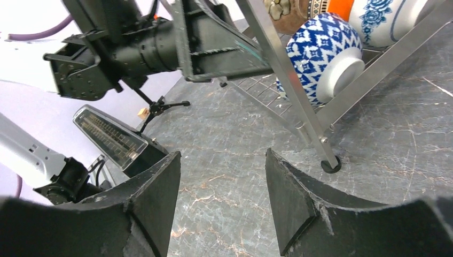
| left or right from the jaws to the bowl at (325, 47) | right |
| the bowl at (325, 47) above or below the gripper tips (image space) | above |
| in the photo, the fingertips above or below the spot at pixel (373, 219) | above |
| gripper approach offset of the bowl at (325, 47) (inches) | 5.3 |
